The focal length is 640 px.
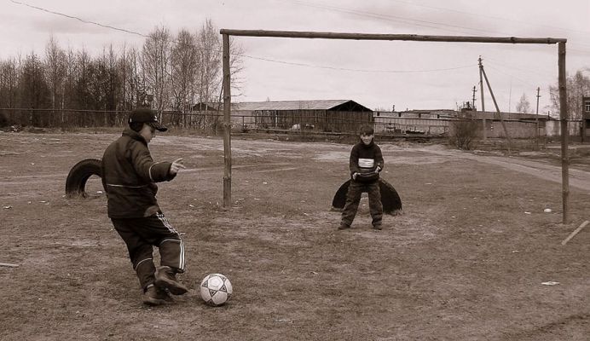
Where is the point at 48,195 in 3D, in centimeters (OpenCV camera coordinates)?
(-519, 53, 1346)

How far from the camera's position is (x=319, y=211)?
39.1 ft

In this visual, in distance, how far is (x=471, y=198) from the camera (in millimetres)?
14141

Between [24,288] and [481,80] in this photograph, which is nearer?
[24,288]

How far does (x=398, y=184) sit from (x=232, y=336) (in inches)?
513

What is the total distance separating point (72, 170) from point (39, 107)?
40.9 metres

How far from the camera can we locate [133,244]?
19.1 feet

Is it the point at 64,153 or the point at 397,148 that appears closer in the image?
the point at 64,153

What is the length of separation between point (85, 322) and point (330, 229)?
5.30 meters

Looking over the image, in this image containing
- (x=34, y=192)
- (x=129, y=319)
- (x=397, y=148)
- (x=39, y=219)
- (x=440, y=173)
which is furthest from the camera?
(x=397, y=148)

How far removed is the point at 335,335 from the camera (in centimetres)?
488

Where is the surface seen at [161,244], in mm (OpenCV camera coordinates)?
(-1216, 672, 5828)

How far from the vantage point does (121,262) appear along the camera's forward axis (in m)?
7.33

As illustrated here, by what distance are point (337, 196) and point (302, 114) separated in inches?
1984

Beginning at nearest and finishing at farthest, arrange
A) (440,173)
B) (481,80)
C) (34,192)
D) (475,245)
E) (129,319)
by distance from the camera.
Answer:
(129,319) → (475,245) → (34,192) → (440,173) → (481,80)

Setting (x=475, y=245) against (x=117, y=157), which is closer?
(x=117, y=157)

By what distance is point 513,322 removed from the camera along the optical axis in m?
5.23

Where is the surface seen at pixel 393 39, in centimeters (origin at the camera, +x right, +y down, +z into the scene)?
(171, -227, 1111)

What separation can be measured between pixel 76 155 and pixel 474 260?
761 inches

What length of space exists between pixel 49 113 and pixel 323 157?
27036 millimetres

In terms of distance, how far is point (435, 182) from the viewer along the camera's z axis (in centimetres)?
1803

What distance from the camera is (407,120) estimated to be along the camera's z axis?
7825 cm

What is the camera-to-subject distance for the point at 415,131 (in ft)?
209
